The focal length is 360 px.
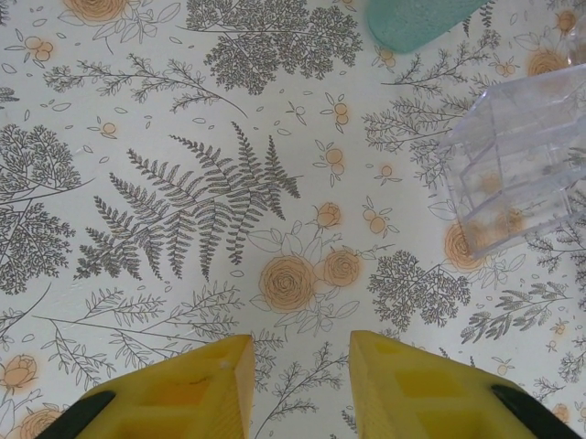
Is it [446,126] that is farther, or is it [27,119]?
[446,126]

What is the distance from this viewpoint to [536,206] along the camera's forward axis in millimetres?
298

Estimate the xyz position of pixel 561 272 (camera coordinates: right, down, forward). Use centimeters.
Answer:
(22.6, 4.4, 30.0)

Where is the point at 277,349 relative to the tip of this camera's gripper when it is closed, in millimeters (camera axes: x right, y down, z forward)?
(-15, 56, 155)

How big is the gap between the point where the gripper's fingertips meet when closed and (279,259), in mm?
161

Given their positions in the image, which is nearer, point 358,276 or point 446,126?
point 358,276

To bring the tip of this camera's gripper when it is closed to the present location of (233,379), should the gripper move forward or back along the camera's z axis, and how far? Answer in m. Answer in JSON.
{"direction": "back", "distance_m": 0.024}

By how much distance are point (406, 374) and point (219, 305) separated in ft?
0.623

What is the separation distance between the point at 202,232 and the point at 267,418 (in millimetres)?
136

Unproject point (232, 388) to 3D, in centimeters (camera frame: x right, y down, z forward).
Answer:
(-1.2, 3.2, 6.8)

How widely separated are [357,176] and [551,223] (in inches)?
6.98

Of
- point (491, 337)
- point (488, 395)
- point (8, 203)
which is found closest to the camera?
point (488, 395)

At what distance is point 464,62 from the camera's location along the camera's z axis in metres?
0.295

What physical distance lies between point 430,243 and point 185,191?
0.188 metres

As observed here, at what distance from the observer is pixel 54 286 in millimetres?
224

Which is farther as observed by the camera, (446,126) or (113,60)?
(446,126)

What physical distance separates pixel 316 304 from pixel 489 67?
0.806 ft

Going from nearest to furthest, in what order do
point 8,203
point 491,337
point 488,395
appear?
point 488,395 → point 8,203 → point 491,337

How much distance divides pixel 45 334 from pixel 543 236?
379 mm

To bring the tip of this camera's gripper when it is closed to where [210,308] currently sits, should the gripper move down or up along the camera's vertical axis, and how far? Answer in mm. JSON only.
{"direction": "down", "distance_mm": 26}

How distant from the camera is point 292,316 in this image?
253 mm

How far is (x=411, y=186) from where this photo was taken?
0.278 metres

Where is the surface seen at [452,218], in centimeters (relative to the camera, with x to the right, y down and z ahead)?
(12.5, -0.2, 28.3)

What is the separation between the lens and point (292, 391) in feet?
0.817

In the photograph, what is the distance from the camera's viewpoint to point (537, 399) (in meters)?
0.287

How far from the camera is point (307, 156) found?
0.862 ft

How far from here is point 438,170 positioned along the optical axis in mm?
283
